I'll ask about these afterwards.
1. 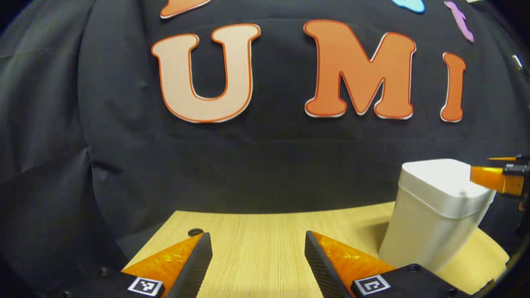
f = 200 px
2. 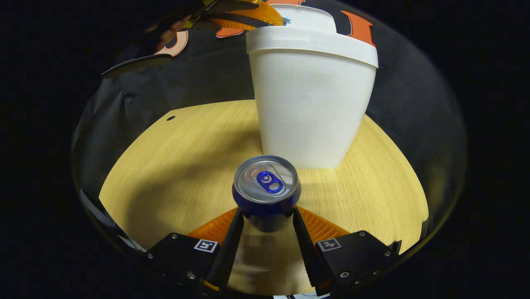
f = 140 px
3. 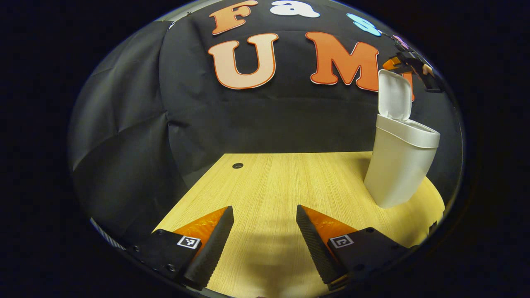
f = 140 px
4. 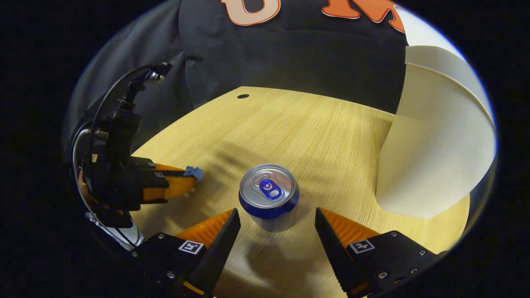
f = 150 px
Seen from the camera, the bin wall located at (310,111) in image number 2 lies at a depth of 6 inches.
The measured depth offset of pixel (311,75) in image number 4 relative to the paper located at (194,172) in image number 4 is 9 inches.
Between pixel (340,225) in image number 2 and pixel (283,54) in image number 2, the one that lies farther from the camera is pixel (340,225) in image number 2.
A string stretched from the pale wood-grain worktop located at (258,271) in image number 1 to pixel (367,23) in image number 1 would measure 31 inches.
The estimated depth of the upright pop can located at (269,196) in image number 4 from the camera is 5 inches.
